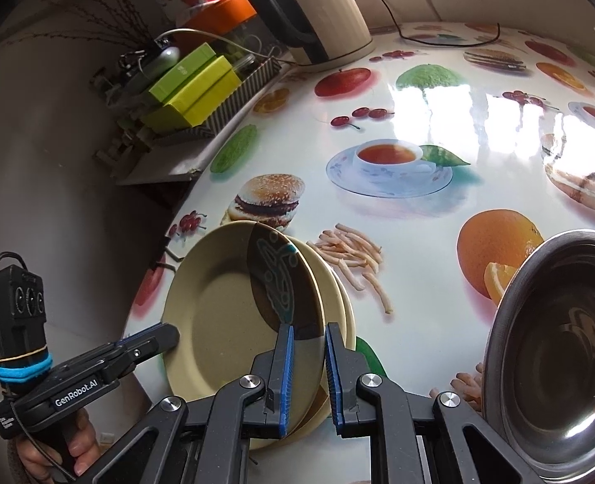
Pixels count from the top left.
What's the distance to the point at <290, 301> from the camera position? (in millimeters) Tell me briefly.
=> Roughly 130 mm.
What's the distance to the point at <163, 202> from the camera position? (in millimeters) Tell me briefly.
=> Roughly 951 mm.
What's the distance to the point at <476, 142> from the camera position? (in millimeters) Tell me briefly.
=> Roughly 163 mm.
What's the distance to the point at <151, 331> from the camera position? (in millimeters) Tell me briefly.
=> Roughly 158 mm.
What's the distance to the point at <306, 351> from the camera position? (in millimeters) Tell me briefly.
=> Roughly 112 mm.
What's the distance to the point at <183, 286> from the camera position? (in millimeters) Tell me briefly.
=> Roughly 182 mm.
